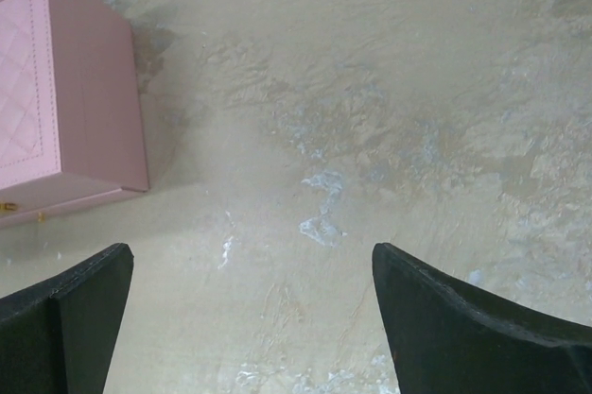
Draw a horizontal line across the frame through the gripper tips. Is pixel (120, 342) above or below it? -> below
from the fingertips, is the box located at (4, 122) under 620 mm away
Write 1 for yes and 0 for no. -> 1
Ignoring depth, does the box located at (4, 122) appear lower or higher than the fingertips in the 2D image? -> higher
